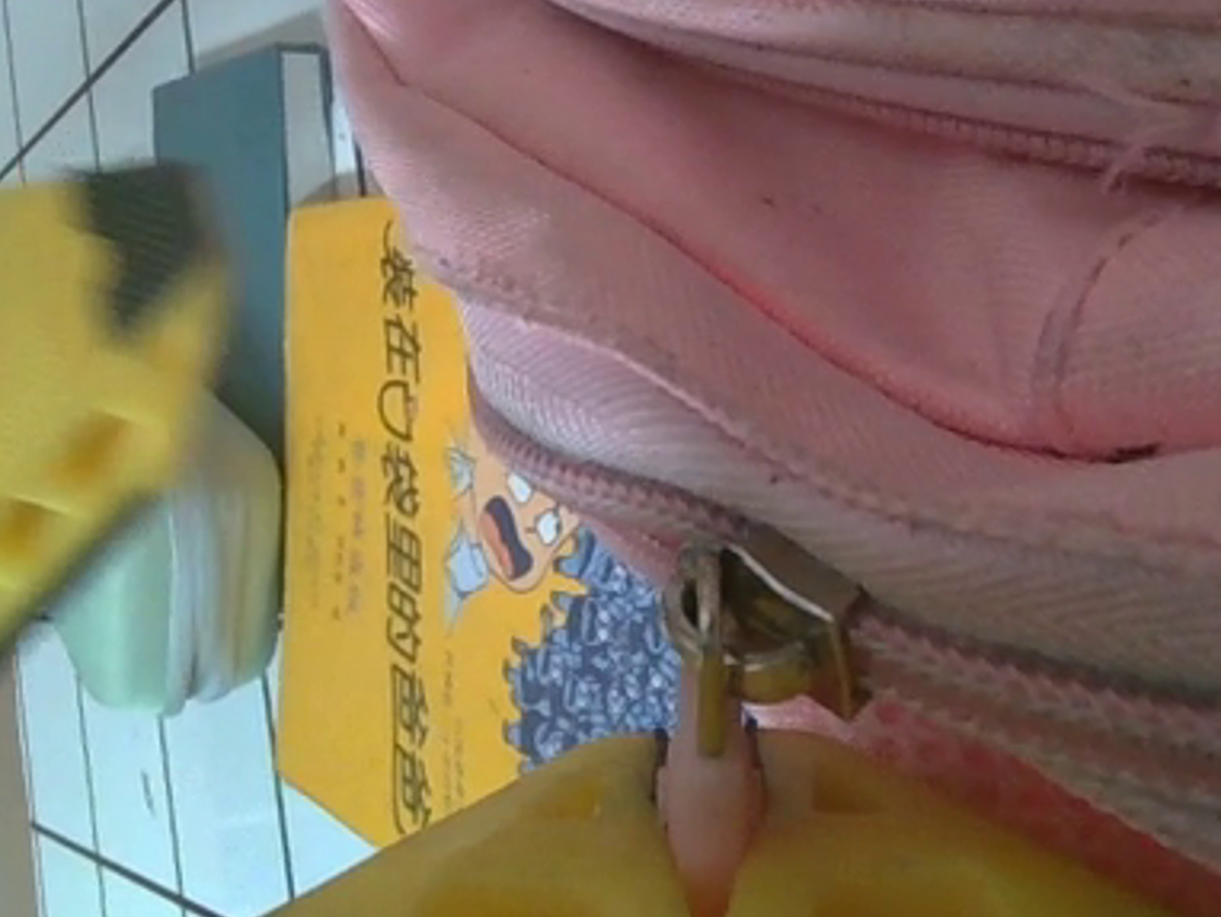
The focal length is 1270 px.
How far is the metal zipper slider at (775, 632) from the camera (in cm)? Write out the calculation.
Actual size ≈ 1.2 cm
Opposite edges: (682, 656), (855, 612)
Size in pixels = sqrt((855 - 682)^2 + (656 - 612)^2) = 179 px
Distance = focal length * actual size / size in pixels = 1270 * 1.2 / 179 = 8.5 cm
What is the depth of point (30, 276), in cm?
13.8
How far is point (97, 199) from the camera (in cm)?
13.9
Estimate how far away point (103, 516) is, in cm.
14.6
